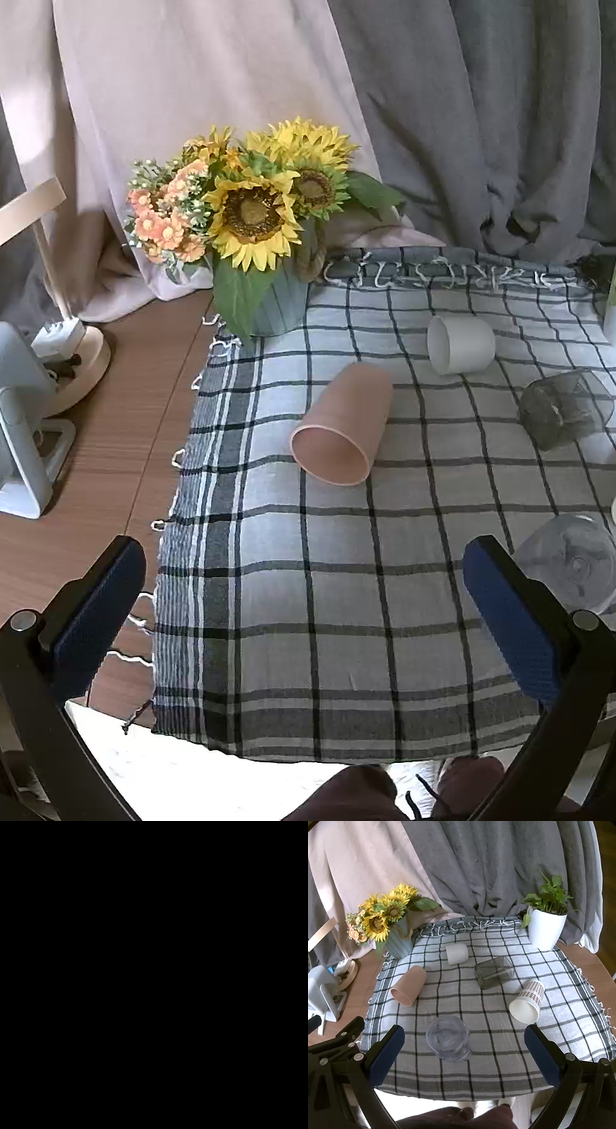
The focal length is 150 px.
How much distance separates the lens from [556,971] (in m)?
0.389

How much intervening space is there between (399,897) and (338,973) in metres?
0.442

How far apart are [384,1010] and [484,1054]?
0.309 metres

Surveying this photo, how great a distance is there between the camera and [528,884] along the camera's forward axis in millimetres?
457

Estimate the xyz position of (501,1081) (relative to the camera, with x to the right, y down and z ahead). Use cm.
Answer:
(7.9, 21.0, 22.5)

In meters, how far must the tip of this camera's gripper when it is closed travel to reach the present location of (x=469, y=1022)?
0.214

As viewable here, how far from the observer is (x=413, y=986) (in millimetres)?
369

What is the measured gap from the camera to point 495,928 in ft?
1.881

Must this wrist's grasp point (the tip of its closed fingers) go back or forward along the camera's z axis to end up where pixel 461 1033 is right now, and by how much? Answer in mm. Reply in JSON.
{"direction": "forward", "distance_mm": 71}

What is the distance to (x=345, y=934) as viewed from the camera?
0.558 meters

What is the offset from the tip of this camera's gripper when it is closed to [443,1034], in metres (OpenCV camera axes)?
(-0.029, 0.041, 0.071)

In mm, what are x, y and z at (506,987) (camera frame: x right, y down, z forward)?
(119, 33, 381)

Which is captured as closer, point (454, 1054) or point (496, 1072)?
point (454, 1054)

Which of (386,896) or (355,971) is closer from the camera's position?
(386,896)

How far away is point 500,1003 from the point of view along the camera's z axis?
1.153 ft

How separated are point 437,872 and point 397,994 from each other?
1.489 feet

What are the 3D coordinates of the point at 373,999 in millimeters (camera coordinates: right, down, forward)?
(-296, 78, 418)

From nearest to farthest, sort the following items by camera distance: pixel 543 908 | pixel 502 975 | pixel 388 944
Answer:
1. pixel 502 975
2. pixel 543 908
3. pixel 388 944

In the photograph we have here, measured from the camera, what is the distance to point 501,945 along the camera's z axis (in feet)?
1.655

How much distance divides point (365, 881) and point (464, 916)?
1.501ft

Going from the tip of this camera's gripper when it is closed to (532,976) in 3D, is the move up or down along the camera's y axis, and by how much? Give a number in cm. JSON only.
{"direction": "up", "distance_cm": 4.3}

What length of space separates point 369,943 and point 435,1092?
0.716 meters

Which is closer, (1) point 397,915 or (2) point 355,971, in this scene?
(1) point 397,915

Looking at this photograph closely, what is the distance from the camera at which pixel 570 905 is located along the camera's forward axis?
39.8cm

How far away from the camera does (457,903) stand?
59.8 cm

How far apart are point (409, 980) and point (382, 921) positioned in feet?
0.616

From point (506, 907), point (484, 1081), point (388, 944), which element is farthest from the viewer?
point (506, 907)
